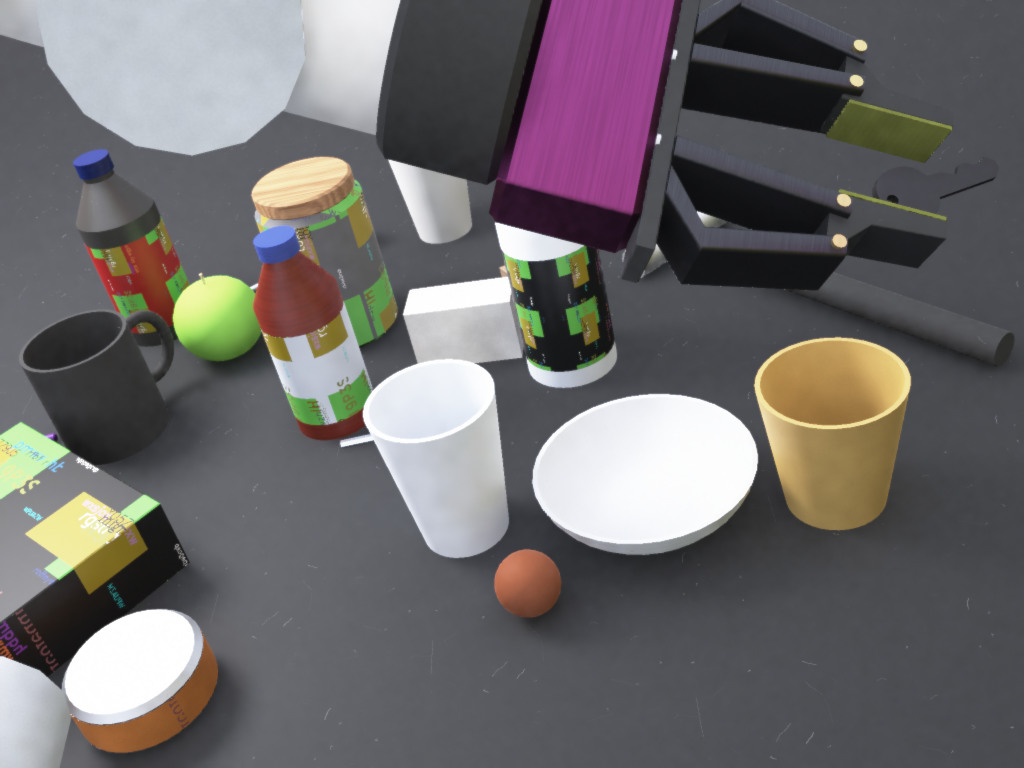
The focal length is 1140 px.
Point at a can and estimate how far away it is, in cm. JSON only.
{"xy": [140, 681], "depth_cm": 65.5}
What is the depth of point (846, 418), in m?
0.71
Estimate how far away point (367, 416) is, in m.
0.69
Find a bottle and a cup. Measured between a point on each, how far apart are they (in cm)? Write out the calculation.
Bottle: at (559, 307), depth ~ 81.9 cm
Cup: at (834, 457), depth ~ 64.5 cm
Gap in the image plane ~ 17.7 cm
Depth gap = 81.9 - 64.5 = 17.4 cm
Distance = sqrt(gap in the image plane**2 + depth gap**2) = sqrt(17.7**2 + 17.4**2) = 24.8 cm
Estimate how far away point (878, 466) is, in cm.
65.8
